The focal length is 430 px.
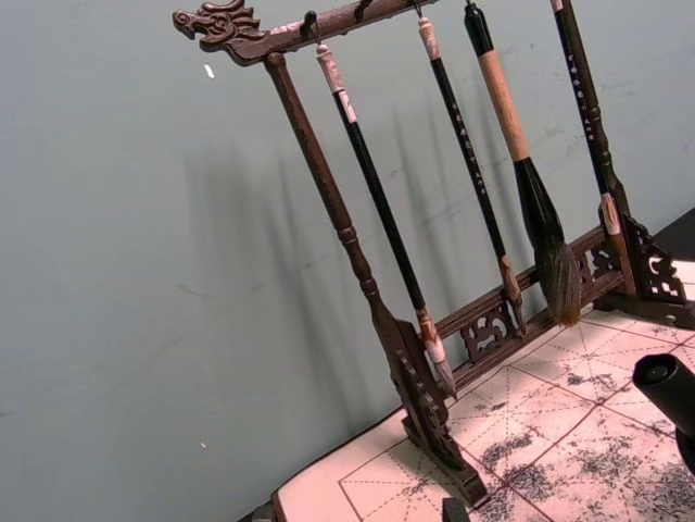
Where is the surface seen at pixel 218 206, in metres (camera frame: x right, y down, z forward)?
(-0.107, -0.040, 0.350)

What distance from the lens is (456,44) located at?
1.304ft

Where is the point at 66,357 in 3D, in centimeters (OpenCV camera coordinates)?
(-21.9, 8.0, 32.8)

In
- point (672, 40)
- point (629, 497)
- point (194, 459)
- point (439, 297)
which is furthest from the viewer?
point (672, 40)

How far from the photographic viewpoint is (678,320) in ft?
1.062

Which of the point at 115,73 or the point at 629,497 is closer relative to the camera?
the point at 629,497

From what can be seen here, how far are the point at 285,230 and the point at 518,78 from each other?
277mm

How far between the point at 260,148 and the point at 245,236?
0.243 ft

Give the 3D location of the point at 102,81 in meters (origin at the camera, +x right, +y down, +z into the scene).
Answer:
(-0.181, -0.127, 0.311)

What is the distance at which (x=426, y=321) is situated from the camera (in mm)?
286

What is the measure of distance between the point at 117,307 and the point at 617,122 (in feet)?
1.752

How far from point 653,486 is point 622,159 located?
1.210 feet

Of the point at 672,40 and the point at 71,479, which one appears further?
the point at 672,40

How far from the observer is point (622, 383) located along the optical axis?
29.3cm

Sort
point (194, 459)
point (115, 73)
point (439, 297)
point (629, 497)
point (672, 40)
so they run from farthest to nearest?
point (672, 40) > point (439, 297) > point (194, 459) > point (115, 73) > point (629, 497)

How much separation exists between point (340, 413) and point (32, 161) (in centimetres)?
32.7

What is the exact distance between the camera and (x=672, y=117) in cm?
49.5

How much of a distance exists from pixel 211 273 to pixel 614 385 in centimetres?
31.4

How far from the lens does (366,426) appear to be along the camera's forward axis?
418 millimetres

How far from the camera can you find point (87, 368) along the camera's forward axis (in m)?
0.334

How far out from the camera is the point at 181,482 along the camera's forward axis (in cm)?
37.0

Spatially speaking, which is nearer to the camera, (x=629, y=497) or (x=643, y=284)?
(x=629, y=497)

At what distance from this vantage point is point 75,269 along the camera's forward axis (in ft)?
1.056
